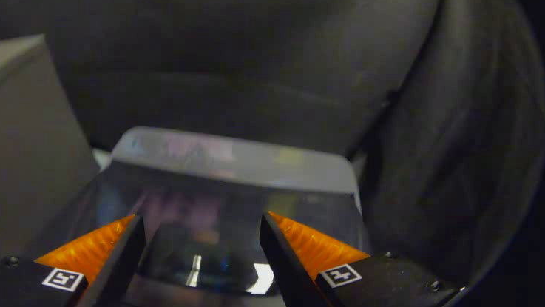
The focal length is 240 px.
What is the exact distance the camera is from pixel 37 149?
15.0 cm

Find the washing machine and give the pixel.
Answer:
(234, 160)

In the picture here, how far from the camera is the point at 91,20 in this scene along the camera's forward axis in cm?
40.3

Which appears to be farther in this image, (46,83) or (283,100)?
(283,100)

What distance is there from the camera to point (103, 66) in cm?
52.8

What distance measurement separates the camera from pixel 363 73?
25.95 inches

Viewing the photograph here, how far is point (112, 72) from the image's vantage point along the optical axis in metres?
0.550

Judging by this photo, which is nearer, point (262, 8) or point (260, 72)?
point (262, 8)

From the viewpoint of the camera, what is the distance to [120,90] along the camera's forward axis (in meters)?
0.607

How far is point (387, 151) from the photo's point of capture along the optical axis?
0.775m

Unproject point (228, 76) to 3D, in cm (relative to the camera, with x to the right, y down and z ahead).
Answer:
(-11.8, -24.6, 62.6)

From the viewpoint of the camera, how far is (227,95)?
0.675 m

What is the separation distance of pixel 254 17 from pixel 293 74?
0.700ft

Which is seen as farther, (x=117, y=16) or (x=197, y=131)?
(x=197, y=131)

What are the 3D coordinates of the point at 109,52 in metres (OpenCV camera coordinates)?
(-0.451, -0.325, 0.498)

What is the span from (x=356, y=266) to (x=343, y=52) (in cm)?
65.4

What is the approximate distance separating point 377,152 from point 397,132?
12.6 cm

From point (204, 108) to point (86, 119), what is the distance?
1.553ft
